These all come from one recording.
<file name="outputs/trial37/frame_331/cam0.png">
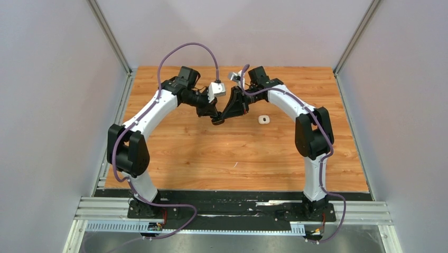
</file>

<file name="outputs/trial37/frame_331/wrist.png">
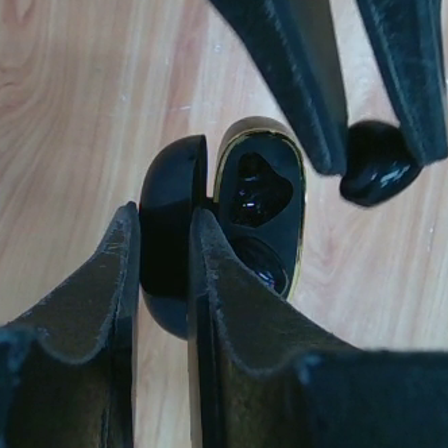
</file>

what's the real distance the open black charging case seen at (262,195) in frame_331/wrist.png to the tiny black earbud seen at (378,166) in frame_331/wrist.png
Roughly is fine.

About 4 cm

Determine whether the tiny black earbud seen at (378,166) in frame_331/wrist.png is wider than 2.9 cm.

No

